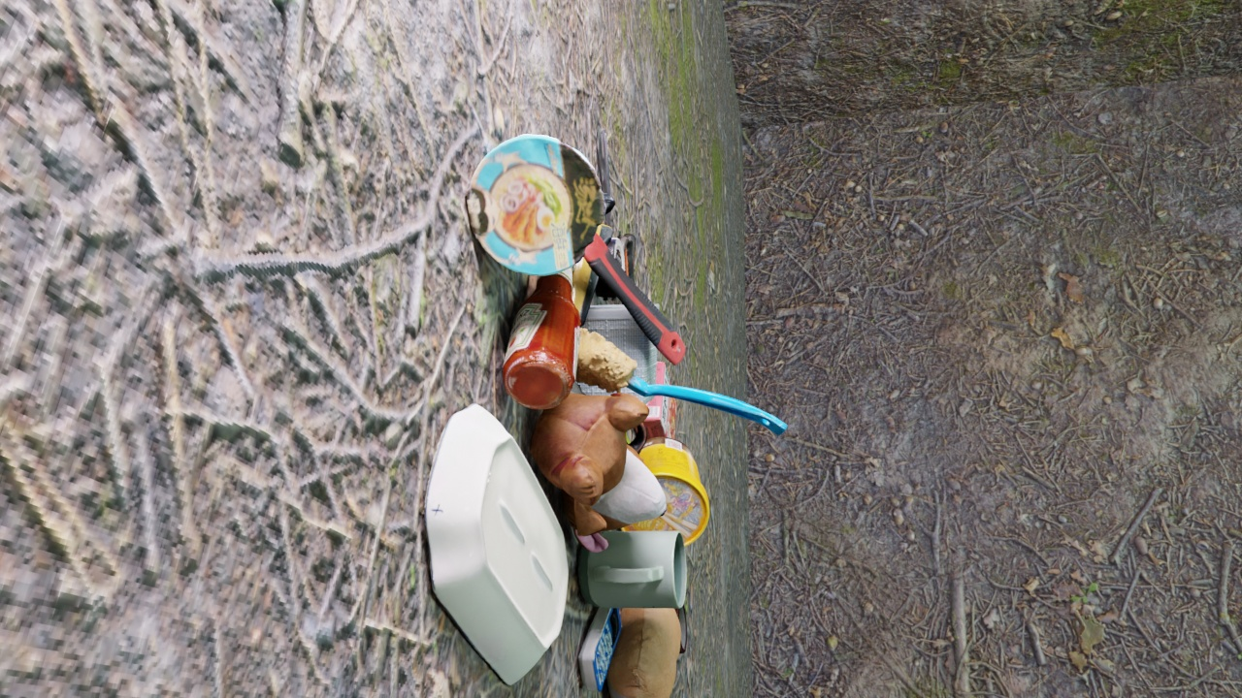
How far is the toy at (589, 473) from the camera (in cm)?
87.1
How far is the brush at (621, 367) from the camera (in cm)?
89.5
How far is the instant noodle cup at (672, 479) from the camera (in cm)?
116.6
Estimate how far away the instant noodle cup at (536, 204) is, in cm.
75.5
